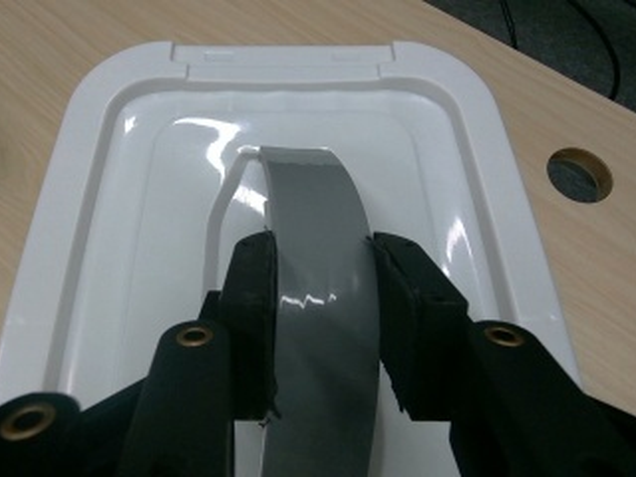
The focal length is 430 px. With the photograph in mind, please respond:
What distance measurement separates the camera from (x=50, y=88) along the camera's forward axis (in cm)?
34.8

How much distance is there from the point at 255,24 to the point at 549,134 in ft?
0.88

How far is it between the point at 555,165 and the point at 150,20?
372 millimetres

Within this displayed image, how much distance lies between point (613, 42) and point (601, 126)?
1.19 m

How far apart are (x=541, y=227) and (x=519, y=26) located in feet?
3.96

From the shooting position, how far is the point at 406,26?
0.40 m

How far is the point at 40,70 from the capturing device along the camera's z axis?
13.93 inches

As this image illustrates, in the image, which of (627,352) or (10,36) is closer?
(627,352)

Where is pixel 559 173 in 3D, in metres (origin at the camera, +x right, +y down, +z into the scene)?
(0.191, -0.052, 0.358)

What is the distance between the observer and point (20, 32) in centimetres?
36.8

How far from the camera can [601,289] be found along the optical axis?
315 mm

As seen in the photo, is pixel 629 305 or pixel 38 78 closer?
pixel 629 305

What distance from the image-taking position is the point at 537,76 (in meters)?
0.39

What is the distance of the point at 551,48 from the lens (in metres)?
1.26

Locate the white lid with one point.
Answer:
(114, 199)

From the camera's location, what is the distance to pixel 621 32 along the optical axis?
4.273 feet

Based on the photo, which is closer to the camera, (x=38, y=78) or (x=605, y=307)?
(x=605, y=307)

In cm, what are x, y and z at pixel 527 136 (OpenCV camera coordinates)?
(16.8, -8.3, 36.1)
